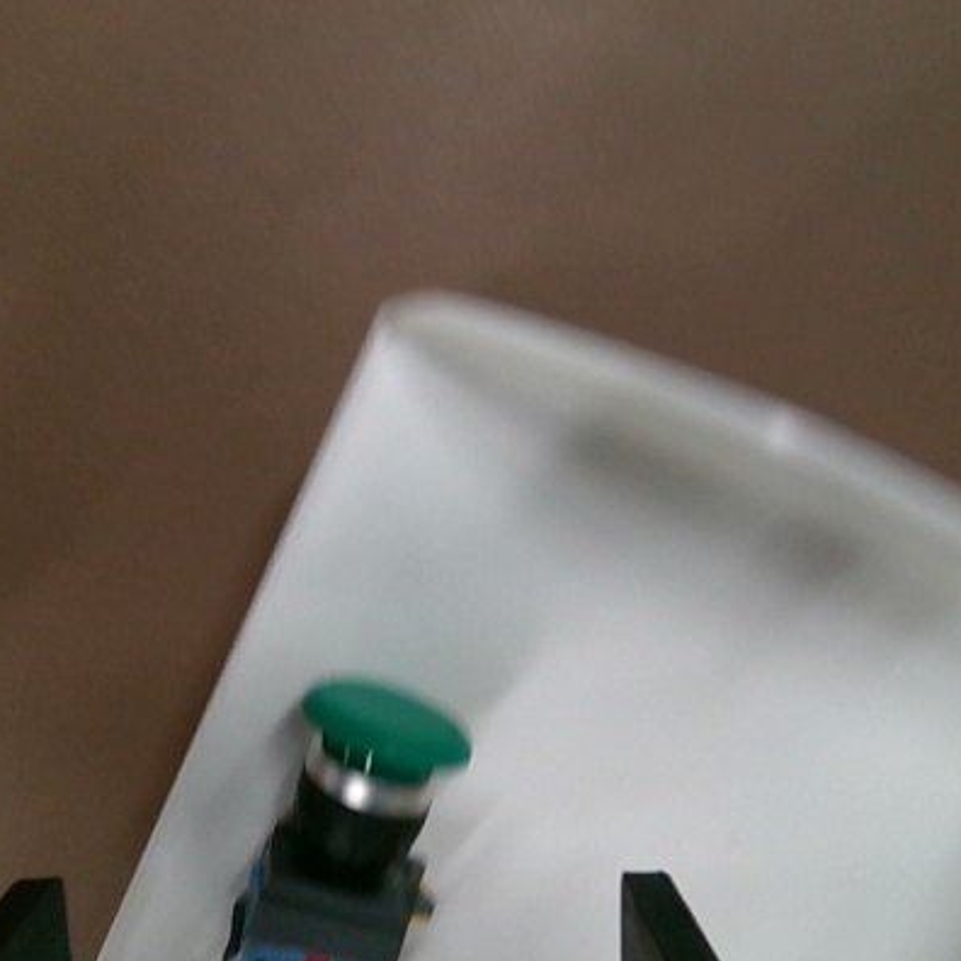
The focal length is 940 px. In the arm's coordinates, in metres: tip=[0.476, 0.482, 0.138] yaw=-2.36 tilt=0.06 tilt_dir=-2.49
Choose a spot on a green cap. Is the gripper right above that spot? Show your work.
Green cap: at (382, 731)
Going straight down, the gripper lands at: (341, 733)
Error right in the image: about 0.011 m
Error up in the image: about 0.000 m
Image right, in the arm's axes = (cos(yaw), sin(yaw)) = (cos(-2.36), sin(-2.36)) = (-0.710, -0.704)
Image up, in the arm's axes = (-sin(yaw), cos(yaw)) = (0.704, -0.710)
Move = error right * image right + error up * image up = 0.011 * (-0.710, -0.704) + 0.000 * (0.704, -0.710) = (-0.008, -0.008) m
New position = tip + move = (0.476, 0.482) + (-0.008, -0.008) = (0.468, 0.474) m
Length of the move = sqrt((-0.008)^2 + (-0.008)^2) = 0.011 m
Lined up (within 0.02 m)? 0.011 < 0.02, so yes
